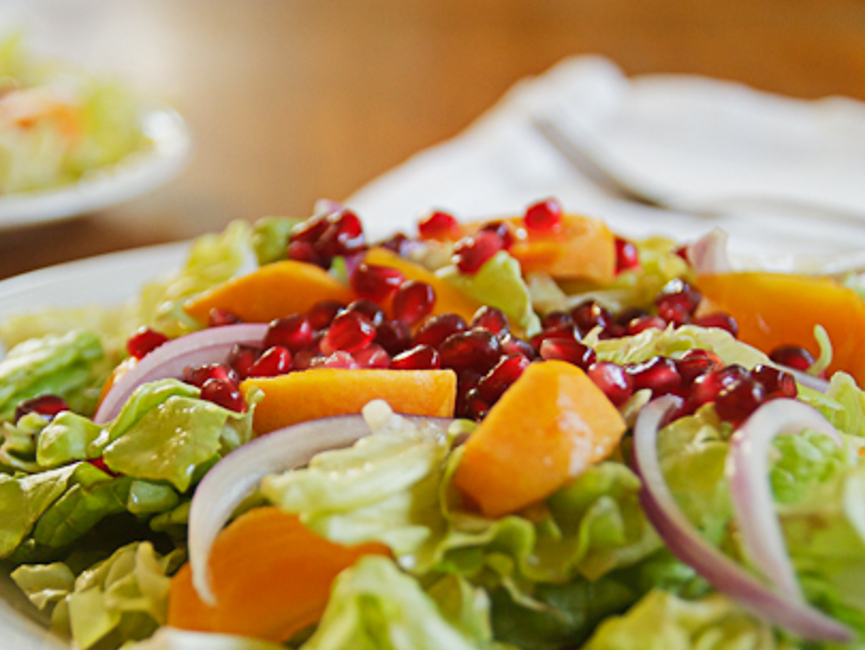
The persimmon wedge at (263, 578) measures 2.4cm across.
